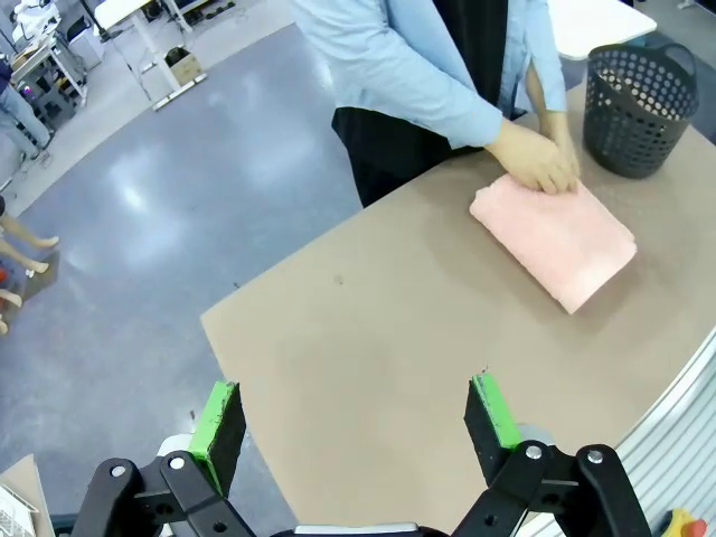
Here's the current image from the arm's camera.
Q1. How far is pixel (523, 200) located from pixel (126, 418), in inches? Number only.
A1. 70.1

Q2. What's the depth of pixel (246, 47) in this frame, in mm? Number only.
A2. 2890

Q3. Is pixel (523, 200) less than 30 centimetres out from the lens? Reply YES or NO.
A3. NO

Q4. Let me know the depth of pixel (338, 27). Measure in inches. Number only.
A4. 18.9

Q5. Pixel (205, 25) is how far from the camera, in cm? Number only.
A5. 339.2

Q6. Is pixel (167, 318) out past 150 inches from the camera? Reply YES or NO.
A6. NO

